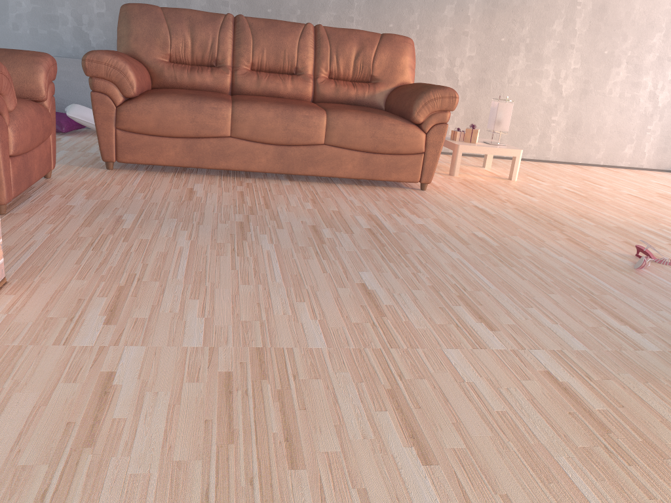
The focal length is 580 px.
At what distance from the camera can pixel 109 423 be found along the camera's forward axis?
117 cm

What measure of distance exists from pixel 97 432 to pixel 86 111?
3.80 meters

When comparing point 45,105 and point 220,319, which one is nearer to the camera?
point 220,319

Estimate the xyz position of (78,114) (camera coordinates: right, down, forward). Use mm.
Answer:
(-1907, -1021, 4321)

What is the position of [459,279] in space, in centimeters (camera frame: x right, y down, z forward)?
(47, 11, 221)

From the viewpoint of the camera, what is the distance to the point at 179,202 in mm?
2842

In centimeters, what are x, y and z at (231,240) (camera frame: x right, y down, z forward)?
(-42, -5, 237)

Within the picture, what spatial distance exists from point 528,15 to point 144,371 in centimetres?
503

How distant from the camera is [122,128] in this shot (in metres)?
3.28

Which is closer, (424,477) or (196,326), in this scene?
(424,477)

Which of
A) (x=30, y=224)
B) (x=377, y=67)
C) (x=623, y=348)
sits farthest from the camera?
(x=377, y=67)

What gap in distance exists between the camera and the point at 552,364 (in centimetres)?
162

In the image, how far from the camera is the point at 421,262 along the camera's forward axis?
2349mm

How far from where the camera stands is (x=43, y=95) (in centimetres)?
277

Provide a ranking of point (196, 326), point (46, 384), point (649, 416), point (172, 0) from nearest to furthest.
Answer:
point (46, 384) → point (649, 416) → point (196, 326) → point (172, 0)

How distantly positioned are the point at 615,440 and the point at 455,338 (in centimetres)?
52

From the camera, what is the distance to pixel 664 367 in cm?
168

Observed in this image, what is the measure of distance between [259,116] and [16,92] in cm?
124

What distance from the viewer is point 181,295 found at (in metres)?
1.80

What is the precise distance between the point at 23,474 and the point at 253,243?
1431 mm

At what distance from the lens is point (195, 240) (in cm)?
232

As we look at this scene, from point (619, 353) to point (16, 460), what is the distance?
1.58 metres

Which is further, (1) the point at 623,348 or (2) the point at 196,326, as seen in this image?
(1) the point at 623,348
